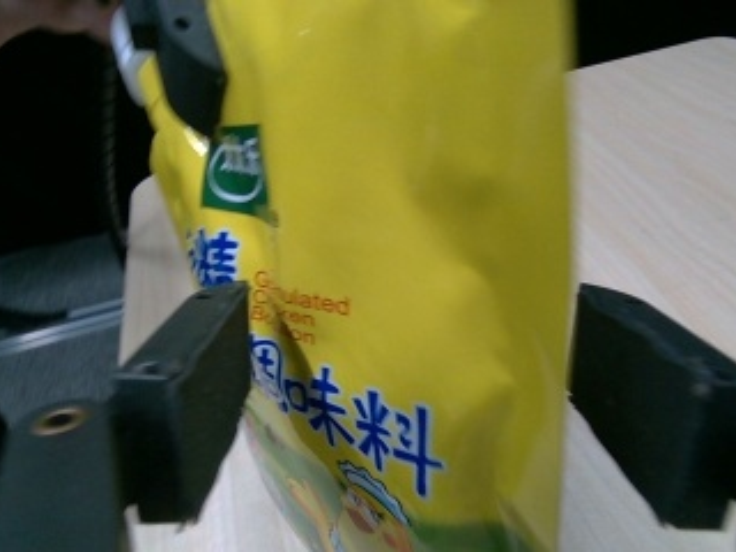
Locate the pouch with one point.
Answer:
(392,208)

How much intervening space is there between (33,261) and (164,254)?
4.032ft

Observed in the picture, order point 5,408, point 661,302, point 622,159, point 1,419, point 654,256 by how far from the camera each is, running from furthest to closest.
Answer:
point 5,408
point 1,419
point 622,159
point 654,256
point 661,302

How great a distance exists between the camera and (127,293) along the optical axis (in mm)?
339

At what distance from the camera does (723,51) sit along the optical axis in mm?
475

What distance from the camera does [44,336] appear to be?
3.785 ft

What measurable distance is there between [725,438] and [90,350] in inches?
49.62

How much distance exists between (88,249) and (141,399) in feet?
4.826

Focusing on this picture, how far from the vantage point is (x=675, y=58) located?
0.477 metres

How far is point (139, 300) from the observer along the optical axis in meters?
0.334

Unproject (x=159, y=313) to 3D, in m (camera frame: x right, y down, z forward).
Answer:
(-0.136, 0.025, 0.323)

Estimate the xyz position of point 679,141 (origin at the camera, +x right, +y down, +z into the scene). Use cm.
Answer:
(24.1, -10.4, 38.8)

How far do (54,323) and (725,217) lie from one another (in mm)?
1313

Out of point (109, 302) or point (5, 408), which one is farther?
point (109, 302)

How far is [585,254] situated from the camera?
31.9 centimetres

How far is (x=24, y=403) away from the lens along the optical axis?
3.417ft

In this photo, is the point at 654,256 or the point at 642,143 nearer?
the point at 654,256

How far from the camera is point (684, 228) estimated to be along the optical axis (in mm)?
324
